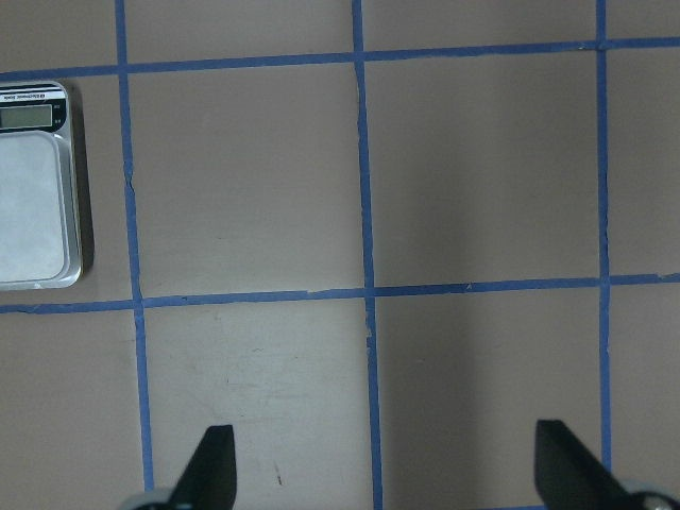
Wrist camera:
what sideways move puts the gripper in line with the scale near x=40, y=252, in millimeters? That's 306 millimeters to the left.
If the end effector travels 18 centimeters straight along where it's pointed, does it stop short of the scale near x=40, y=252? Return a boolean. True
